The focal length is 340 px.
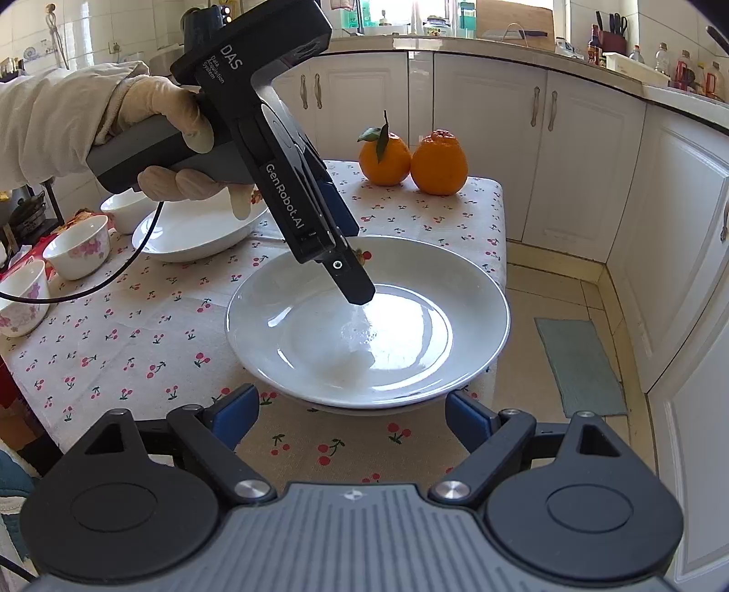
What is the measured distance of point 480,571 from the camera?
0.04 metres

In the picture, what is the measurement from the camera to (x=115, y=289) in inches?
12.40

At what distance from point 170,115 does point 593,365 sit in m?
1.13

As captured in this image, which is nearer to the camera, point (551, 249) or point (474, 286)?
point (474, 286)

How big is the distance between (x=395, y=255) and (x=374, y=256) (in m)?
0.02

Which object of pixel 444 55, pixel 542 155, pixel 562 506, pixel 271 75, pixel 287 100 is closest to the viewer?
pixel 562 506

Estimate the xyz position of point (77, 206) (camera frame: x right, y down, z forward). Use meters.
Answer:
(-1.471, -0.567, 1.303)

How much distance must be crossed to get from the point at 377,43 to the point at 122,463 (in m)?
1.23

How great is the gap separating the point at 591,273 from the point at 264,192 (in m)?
1.40

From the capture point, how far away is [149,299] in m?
0.30

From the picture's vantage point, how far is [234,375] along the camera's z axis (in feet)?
0.74

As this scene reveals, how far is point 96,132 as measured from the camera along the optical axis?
164mm

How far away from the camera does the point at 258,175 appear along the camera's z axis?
0.15 metres

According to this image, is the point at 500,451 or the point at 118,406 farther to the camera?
the point at 118,406

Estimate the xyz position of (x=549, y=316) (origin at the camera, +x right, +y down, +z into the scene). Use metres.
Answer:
(0.673, 0.013, 1.021)

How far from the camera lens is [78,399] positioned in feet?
0.67

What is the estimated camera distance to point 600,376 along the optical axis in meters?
0.81

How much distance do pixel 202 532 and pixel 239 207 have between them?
0.655 feet

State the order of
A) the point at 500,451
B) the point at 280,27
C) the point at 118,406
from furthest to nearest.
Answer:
1. the point at 118,406
2. the point at 280,27
3. the point at 500,451

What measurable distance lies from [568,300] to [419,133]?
0.81m

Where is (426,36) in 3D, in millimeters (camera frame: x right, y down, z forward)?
(234, -873, 788)

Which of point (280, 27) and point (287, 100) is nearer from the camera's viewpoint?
point (280, 27)

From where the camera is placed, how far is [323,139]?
1.21m
